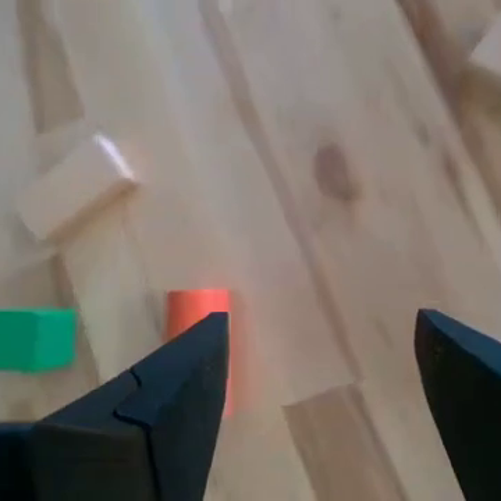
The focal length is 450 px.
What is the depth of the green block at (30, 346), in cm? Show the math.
True size: about 3.1 cm
Endpoints: (30, 309), (30, 372)
Apparent size = 372 - 309 = 63 px
Distance from the camera = focal length * true size / apparent size = 450 * 3.1 / 63 = 22.1 cm
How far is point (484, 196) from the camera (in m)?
0.220
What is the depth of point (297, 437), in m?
0.224
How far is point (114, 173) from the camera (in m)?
0.237
